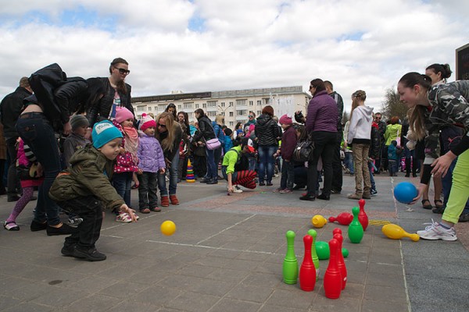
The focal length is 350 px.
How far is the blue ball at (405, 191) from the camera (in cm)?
418.4
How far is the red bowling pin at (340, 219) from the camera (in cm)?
478.1
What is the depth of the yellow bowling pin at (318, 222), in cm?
462.3
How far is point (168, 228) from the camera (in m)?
4.07
